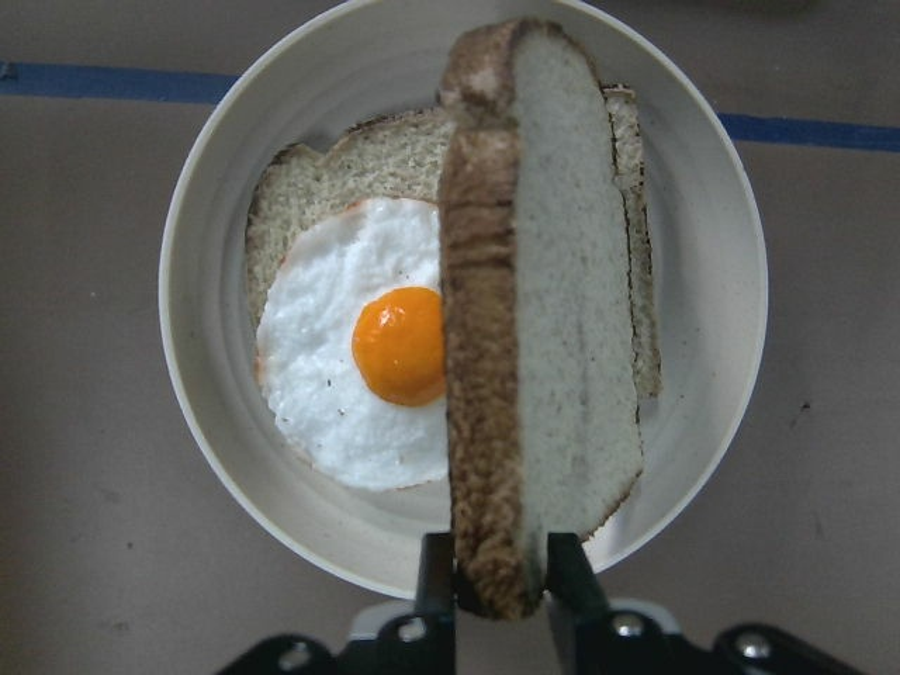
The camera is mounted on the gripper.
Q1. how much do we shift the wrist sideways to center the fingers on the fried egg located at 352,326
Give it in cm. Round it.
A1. 4 centimeters left

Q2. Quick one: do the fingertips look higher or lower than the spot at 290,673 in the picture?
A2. higher

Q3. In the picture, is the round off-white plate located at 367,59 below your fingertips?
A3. no

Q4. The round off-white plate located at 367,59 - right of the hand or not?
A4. no

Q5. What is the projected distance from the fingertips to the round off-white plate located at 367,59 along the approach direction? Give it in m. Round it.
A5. 0.06 meters

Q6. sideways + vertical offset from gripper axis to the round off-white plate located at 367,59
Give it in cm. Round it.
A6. 4 centimeters left, 14 centimeters up

